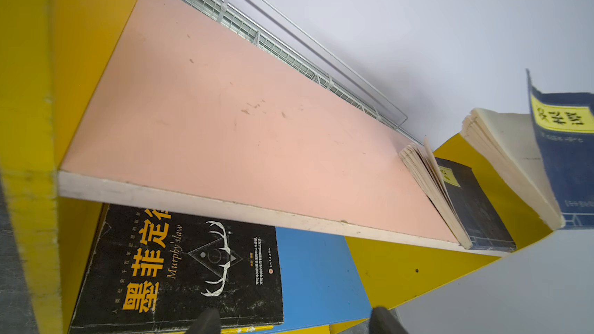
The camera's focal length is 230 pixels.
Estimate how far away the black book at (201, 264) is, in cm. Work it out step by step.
True size: about 21.0 cm
Edge pixels: (86, 272), (278, 259)
Size in the image = sqrt((278 - 86)^2 + (272 - 259)^2) = 192 px
Distance from the camera = focal length * true size / size in the image = 230 * 21.0 / 192 = 25.2 cm
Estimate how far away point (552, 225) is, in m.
0.20
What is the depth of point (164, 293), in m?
0.24
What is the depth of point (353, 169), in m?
0.20
